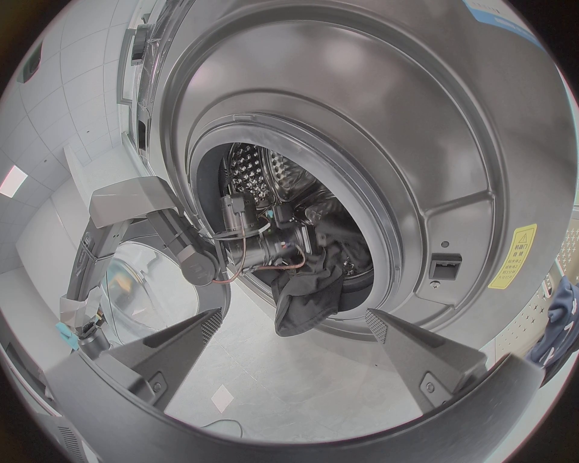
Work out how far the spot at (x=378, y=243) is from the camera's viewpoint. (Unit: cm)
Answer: 10.0 centimeters
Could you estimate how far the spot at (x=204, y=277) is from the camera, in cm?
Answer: 20.6 centimeters
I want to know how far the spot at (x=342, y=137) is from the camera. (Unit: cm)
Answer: 7.6 centimeters
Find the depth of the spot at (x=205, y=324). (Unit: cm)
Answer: 7.7 centimeters
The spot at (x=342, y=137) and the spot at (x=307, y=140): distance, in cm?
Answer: 2.0 centimeters
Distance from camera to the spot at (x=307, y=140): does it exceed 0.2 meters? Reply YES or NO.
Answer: NO
